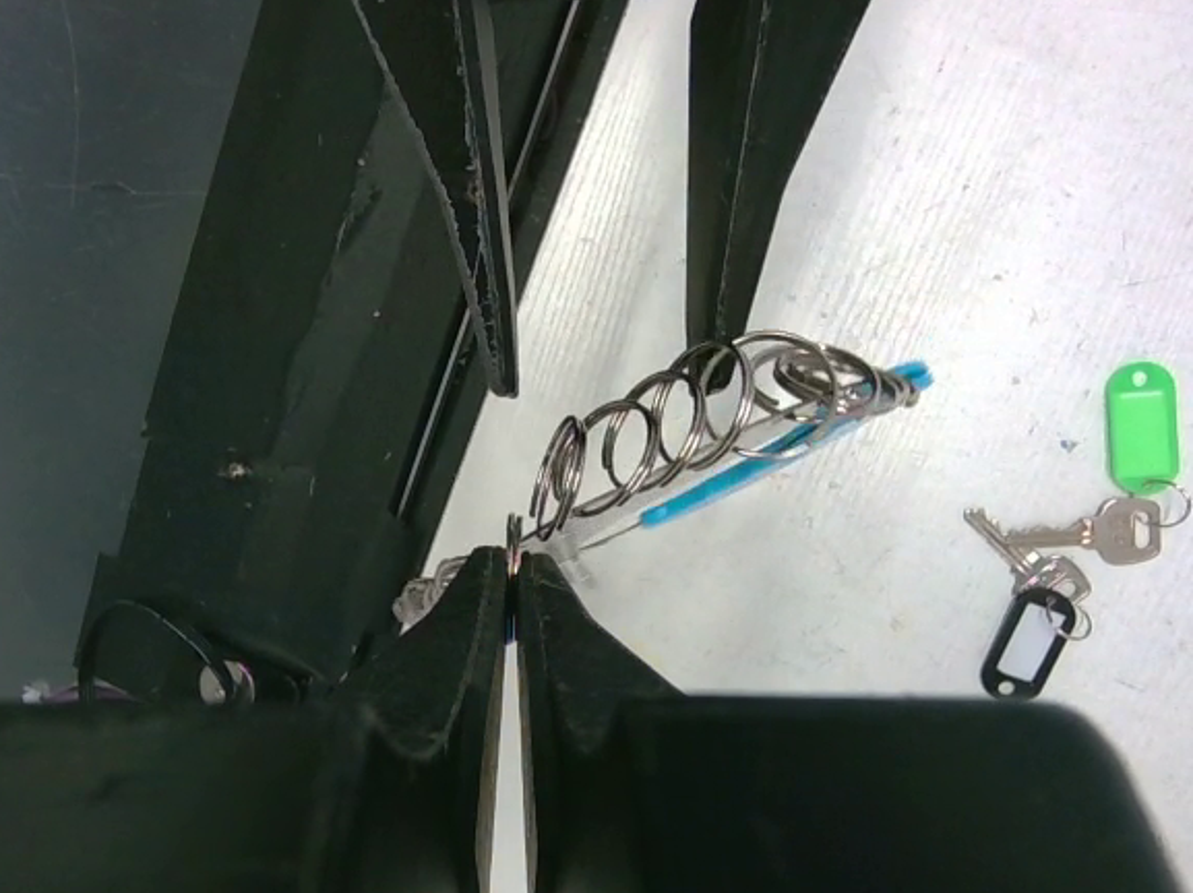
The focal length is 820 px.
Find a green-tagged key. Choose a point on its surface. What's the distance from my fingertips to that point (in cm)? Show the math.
Where the fingertips would meet: at (510, 573), depth ≈ 14.9 cm
Green-tagged key: at (1140, 389), depth ≈ 29.7 cm
Forward = object depth - fingertip depth = 29.7 - 14.9 = 14.8 cm
Right of the fingertips ≈ 22.9 cm
Down from the fingertips ≈ -4.9 cm
Straight-line distance = √(forward² + right² + down²) = √(14.8² + 22.9² + (-4.9)²) = 27.7 cm
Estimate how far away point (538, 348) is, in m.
0.35
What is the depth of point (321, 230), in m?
0.37
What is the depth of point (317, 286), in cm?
37.0
